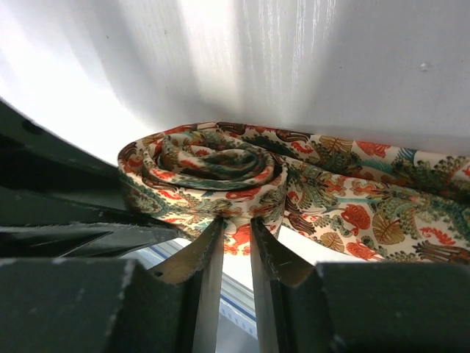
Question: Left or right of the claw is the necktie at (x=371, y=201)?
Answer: My answer: right.

